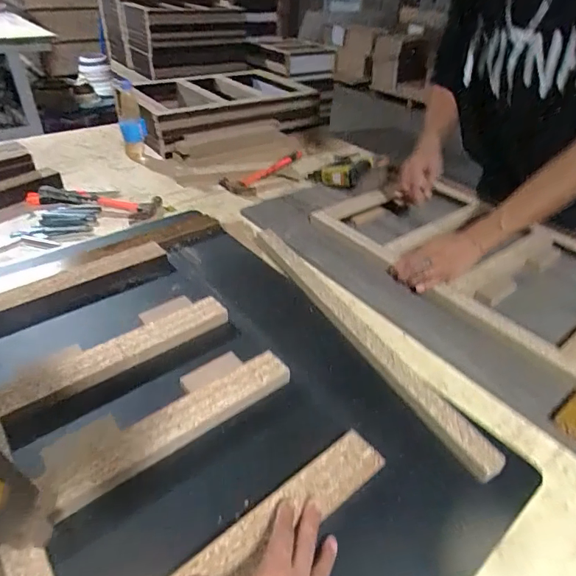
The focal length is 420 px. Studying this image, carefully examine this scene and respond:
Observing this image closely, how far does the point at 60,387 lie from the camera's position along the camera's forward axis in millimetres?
528

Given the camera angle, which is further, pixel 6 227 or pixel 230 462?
pixel 6 227

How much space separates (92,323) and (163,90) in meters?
1.022

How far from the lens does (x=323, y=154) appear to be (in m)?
1.320

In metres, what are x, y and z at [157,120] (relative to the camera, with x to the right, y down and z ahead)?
(-0.360, -0.462, 1.161)

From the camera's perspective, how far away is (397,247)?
84.1 centimetres

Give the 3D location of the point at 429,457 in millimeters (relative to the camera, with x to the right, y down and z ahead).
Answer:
(166, 200, 496)

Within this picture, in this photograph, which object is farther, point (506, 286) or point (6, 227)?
point (6, 227)

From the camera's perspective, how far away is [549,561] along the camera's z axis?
424 mm

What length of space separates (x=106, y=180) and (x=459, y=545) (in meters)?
1.068

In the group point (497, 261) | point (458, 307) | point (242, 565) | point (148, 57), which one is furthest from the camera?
point (148, 57)

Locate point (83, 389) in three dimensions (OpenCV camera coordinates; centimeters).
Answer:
(-26.0, 12.9, 53.6)

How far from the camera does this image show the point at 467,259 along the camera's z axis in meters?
0.771

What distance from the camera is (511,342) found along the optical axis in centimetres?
64.4

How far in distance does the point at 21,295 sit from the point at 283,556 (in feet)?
1.835

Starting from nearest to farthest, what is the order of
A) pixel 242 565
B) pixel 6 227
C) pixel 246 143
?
pixel 242 565 → pixel 6 227 → pixel 246 143

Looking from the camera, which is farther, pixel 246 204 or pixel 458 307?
pixel 246 204

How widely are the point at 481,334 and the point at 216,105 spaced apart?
3.373 ft

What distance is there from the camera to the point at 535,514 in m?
0.461

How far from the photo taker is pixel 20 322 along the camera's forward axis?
63.3cm

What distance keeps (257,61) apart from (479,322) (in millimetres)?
2094

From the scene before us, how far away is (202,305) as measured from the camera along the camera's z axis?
654 mm

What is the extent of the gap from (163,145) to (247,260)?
598mm
